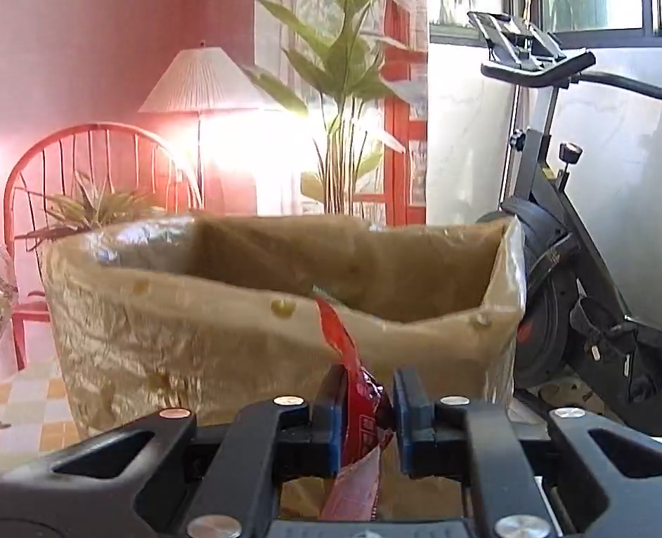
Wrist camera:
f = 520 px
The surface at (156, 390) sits 11.3 in from the camera.
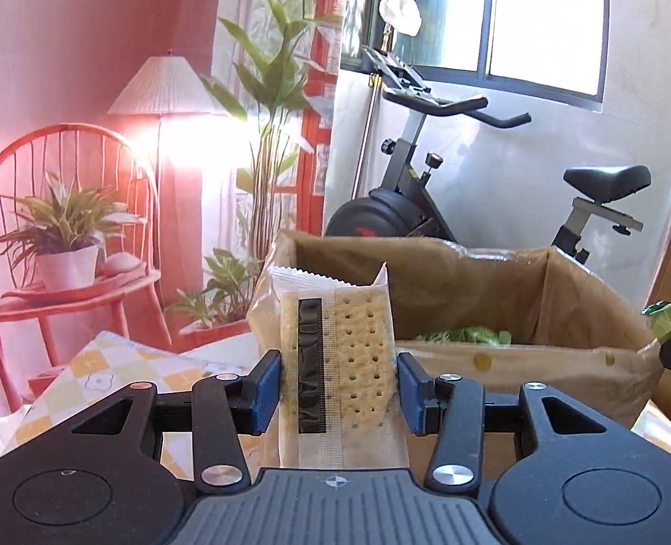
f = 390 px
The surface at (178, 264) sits 33.8 in from the camera.
